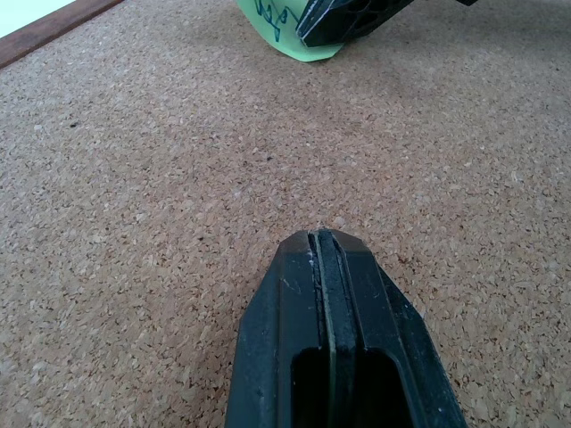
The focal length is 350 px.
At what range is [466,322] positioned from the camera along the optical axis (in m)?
0.096

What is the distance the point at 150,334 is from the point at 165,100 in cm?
9.9

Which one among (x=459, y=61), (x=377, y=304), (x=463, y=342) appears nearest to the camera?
(x=377, y=304)

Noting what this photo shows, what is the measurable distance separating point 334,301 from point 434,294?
5.0 cm

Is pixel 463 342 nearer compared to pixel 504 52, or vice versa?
pixel 463 342

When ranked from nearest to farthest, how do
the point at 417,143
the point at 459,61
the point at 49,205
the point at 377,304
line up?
the point at 377,304 → the point at 49,205 → the point at 417,143 → the point at 459,61

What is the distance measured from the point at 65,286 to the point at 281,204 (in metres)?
0.069

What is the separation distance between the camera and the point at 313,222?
0.114 metres

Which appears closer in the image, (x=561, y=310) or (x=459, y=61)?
(x=561, y=310)

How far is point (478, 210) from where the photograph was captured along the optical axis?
0.390 feet

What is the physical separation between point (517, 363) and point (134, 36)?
0.208 metres

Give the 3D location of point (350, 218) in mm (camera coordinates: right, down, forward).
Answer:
(21, 1, 116)

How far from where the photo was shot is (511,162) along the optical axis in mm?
133

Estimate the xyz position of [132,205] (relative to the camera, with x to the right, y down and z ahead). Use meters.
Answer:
(-0.051, -0.003, 0.116)

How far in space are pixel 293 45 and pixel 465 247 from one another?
0.405ft

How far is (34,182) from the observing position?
0.395 ft

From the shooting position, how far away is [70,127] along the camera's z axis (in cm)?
13.7

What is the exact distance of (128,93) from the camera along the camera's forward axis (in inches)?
5.90

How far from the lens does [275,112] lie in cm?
14.5

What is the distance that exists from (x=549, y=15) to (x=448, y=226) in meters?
0.182

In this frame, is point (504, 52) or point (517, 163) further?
point (504, 52)

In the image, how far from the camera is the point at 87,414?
8.1cm

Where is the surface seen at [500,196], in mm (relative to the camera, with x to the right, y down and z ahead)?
(76, -7, 123)
